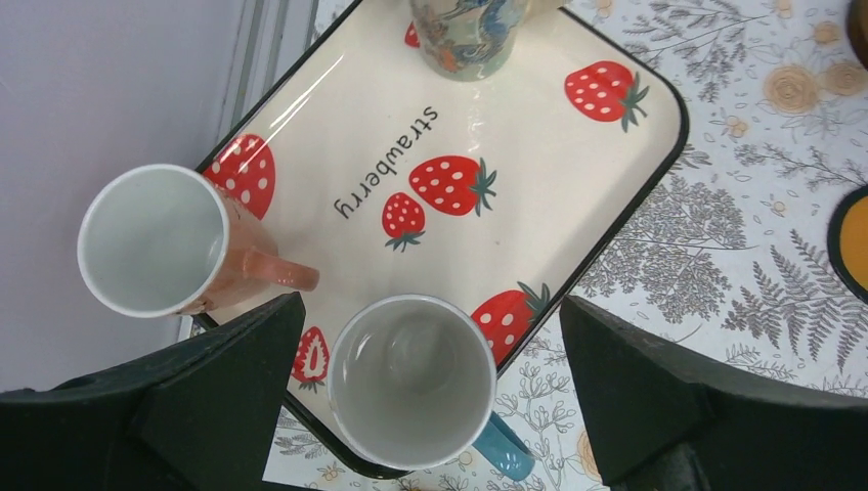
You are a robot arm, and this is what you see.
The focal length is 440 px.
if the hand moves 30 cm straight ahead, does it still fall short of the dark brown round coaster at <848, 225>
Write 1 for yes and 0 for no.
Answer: 0
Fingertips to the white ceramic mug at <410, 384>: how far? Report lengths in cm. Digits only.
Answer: 16.9
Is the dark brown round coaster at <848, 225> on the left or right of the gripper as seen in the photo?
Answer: right
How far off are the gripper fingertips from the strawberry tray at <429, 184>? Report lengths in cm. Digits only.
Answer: 19.6
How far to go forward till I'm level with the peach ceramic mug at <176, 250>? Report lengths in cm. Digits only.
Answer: 11.0
